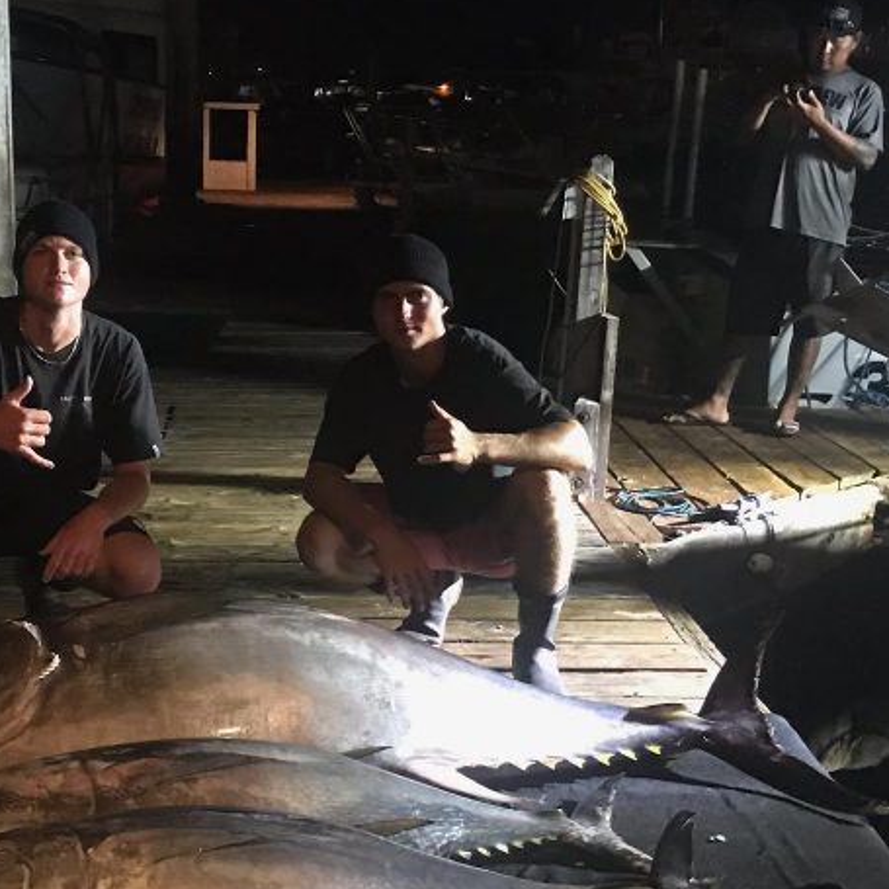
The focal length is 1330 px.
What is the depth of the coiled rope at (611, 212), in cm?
523.0
